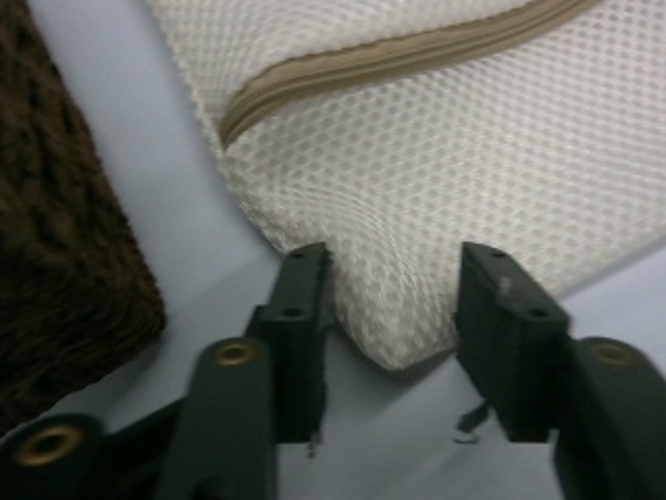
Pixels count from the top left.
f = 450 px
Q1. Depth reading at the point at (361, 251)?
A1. about 9.6cm

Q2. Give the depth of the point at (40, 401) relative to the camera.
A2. about 9.9cm

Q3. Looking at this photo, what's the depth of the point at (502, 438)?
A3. about 10.3cm

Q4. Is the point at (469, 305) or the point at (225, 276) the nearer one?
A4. the point at (469, 305)

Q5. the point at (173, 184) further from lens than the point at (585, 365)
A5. yes

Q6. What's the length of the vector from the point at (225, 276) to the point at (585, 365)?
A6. about 8.6cm

